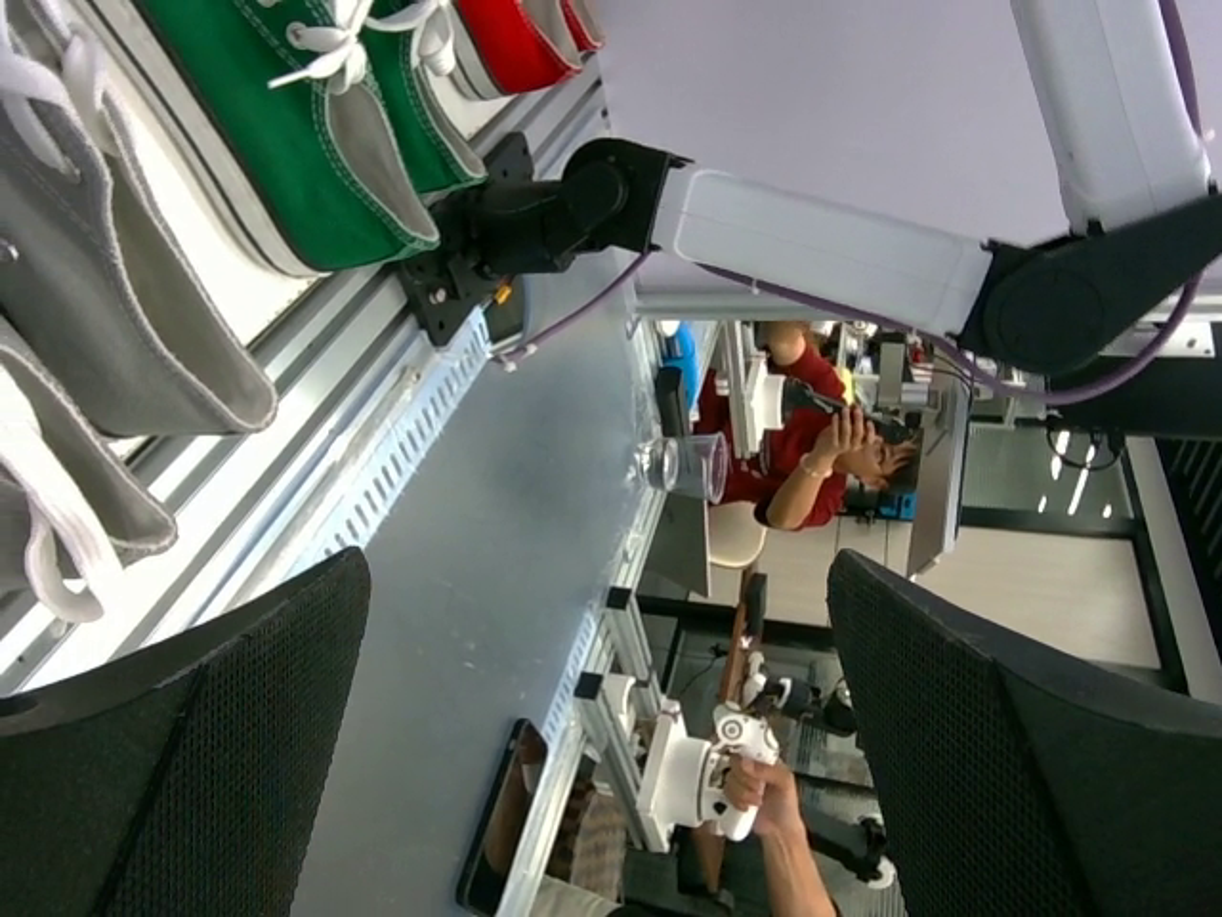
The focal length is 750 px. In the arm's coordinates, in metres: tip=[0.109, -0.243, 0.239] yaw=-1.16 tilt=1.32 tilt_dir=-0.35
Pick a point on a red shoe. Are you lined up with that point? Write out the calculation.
Red shoe: at (516, 46)
Spot straight below the gripper: (66, 509)
Error right in the image ≈ 0.317 m
Error up in the image ≈ 0.255 m
Image right, in the arm's axes = (cos(yaw), sin(yaw)) = (cos(-1.16), sin(-1.16)) = (0.399, -0.917)
Image up, in the arm's axes = (-sin(yaw), cos(yaw)) = (0.917, 0.399)
Move = error right × image right + error up × image up = 0.317 × (0.399, -0.917) + 0.255 × (0.917, 0.399) = (0.360, -0.189) m
New position = tip + move = (0.109, -0.243) + (0.360, -0.189) = (0.469, -0.432) m
Length of the move = √(0.360² + (-0.189)²) = 0.407 m
Lined up (within 0.02 m)? 0.407 ≥ 0.02, so no
